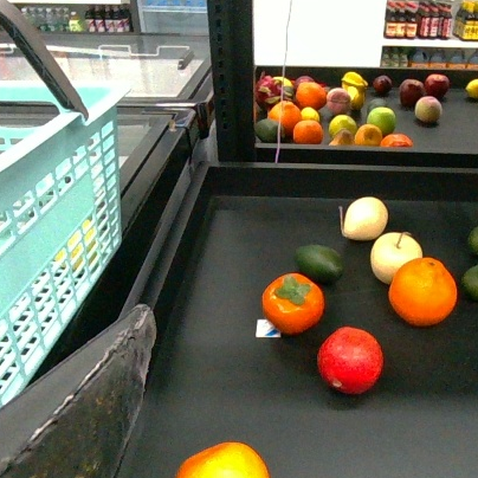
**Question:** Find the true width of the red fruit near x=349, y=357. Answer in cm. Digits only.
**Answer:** 7.9

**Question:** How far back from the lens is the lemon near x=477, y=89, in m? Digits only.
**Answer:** 1.681

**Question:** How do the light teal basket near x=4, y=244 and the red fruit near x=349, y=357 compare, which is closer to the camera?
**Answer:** light teal basket

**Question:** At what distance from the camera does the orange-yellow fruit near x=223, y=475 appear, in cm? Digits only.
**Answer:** 43.1

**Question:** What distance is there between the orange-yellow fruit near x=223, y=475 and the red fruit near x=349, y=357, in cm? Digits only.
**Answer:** 20.2

